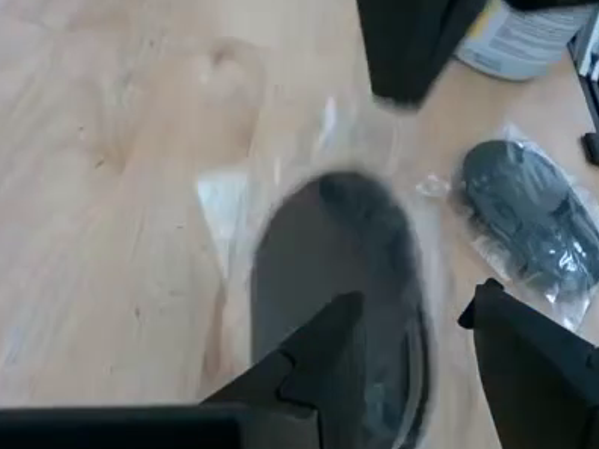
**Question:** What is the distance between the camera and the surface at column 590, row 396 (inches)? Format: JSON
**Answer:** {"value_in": 2.2}

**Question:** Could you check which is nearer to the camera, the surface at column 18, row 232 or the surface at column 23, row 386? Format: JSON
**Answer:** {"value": "surface at column 23, row 386"}

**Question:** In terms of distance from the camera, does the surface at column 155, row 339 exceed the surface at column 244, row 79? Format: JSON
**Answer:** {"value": false}

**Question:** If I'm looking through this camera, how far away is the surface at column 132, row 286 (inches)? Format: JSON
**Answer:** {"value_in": 7.3}

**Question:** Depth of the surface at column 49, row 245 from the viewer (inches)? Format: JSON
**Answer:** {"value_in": 7.3}

